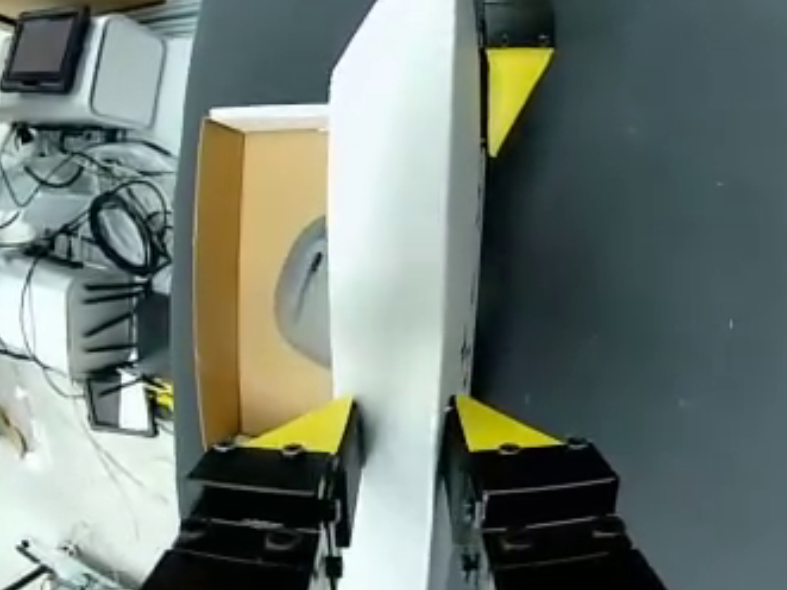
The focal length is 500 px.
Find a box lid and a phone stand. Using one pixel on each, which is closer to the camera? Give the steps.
Box lid: pixel (403, 343), depth ≈ 12.6 cm
Phone stand: pixel (300, 277), depth ≈ 27.0 cm
Compare the depths: 12.6 < 27.0
Answer: box lid
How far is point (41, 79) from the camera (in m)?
0.821
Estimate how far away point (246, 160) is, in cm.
27.9
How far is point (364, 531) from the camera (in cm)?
11.9
